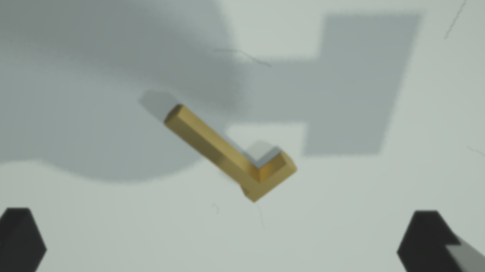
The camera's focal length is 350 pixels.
1. How far to go forward till I'm level with the hex key at pixel x=228, y=155, in centimeters?
Approximately 2.9cm.
2. How much lateral travel brings the tool tip in line with the hex key at pixel x=228, y=155, in centimeters?
Looks like 0.2cm right.
3. The spot at pixel x=114, y=2 is how far from the camera, in centimeters?
Somewhere near 8.9cm.
4. If the end effector travels 6.3cm straight along where it's pointed, does it stop short of the spot at pixel x=336, y=244?
no
